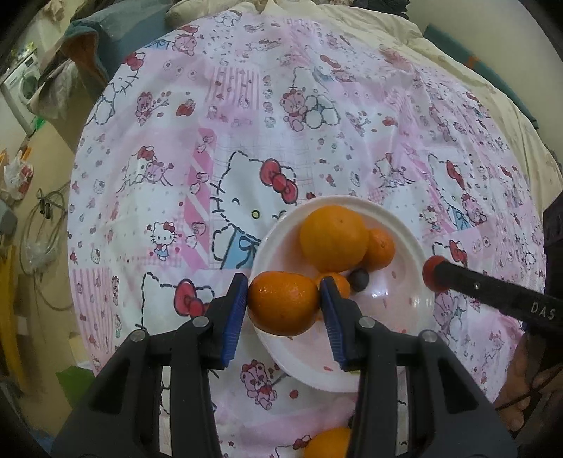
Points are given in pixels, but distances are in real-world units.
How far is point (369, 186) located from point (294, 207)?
0.340ft

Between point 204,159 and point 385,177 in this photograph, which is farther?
point 385,177

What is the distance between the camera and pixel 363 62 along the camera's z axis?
389 millimetres

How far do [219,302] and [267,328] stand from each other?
3.3 centimetres

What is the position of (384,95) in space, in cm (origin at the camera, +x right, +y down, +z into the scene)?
(19.4, -25.1, 32.9)

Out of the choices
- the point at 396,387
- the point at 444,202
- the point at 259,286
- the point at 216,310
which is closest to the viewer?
the point at 396,387

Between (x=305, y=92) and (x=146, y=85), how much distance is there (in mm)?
234

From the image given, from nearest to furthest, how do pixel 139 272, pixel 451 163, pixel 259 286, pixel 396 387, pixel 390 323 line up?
pixel 396 387, pixel 259 286, pixel 139 272, pixel 390 323, pixel 451 163

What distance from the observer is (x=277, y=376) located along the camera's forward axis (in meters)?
0.164

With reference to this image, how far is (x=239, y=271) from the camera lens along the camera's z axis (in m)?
0.189

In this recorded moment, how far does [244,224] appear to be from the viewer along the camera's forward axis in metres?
0.211

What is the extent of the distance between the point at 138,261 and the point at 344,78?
436 millimetres

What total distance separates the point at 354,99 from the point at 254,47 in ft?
0.748

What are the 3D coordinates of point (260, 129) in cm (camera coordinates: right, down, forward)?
(-2.9, -12.5, 26.1)

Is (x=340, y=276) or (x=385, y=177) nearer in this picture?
(x=340, y=276)

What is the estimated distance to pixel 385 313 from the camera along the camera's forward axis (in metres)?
0.203

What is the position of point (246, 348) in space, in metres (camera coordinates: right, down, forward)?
(-0.032, 0.107, 0.168)

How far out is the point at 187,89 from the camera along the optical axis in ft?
0.801

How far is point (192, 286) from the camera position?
0.172m

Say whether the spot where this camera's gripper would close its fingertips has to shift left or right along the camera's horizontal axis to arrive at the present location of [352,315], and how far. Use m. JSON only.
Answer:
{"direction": "right", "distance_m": 0.030}

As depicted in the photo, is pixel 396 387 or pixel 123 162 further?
pixel 123 162

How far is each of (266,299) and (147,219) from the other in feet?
0.470

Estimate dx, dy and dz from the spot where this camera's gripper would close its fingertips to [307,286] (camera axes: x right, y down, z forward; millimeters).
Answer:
(13, -2, -16)

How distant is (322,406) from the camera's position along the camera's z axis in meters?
0.154

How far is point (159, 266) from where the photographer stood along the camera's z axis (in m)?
0.163

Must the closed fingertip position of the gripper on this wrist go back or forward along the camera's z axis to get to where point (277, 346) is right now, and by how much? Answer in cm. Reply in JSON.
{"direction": "forward", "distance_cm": 3.0}

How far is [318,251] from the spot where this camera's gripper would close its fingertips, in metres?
0.061
